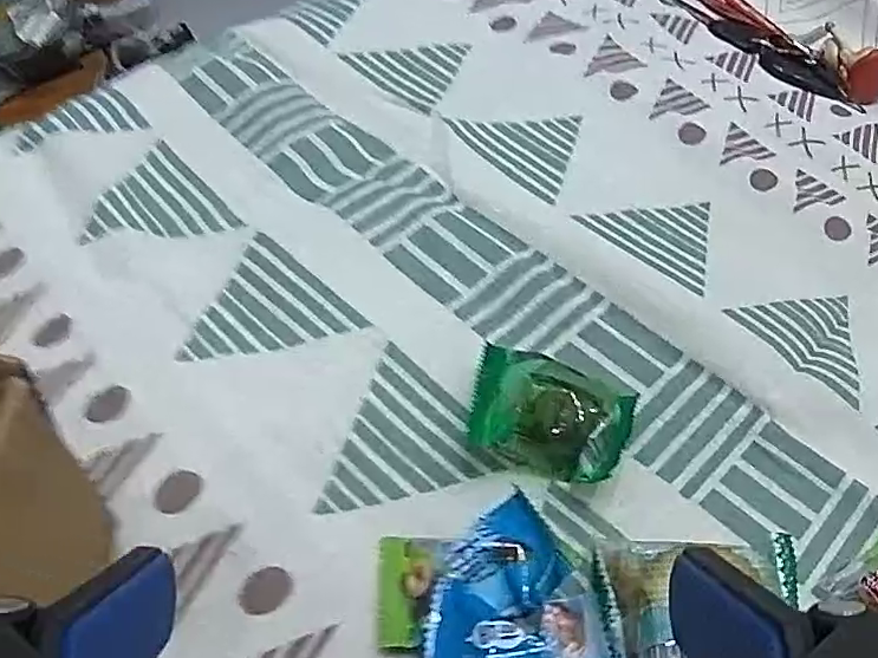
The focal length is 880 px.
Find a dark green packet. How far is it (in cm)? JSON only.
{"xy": [548, 417], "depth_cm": 29.7}
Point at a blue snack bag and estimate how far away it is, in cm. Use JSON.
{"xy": [515, 636], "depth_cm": 24.0}
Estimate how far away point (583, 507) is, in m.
0.303
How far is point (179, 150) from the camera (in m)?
0.410
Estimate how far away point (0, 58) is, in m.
1.127
